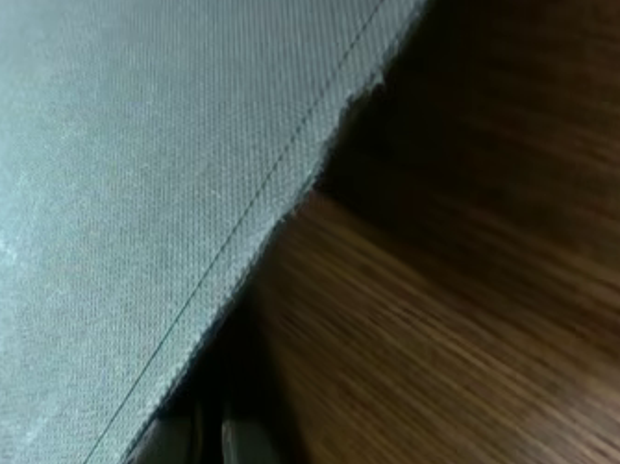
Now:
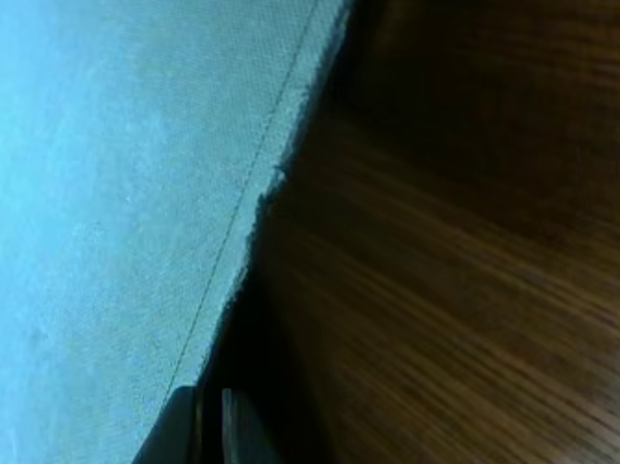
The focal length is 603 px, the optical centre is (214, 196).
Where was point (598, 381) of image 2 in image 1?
[585, 226]
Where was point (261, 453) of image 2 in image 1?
on the gripper
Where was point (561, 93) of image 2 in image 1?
out of view
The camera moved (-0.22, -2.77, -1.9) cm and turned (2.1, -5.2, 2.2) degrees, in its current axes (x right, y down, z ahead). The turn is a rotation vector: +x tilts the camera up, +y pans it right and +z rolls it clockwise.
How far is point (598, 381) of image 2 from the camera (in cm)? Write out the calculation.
In image 1: (585, 226)
Lens distortion: small
With the camera's turn undone = (585, 226) rotated by (-2.1, 5.2, -2.2) degrees = (667, 235)
Shift in y = 235 − 381 = -146 px
Pixels from centre = 235 − 196 = 39 px
Depth = (focal length × move down − pixels from centre × move ahead) / shift = (603 × (-2.77) − 39 × (-1.9)) / (-146) = (-1670.31 − (-74.1)) / (-146) = -1596.21 / (-146) = 10.9 cm
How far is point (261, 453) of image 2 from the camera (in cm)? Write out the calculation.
In image 1: it moves with the camera, so can't triangulate
Estimated depth ≈ 7.0 cm
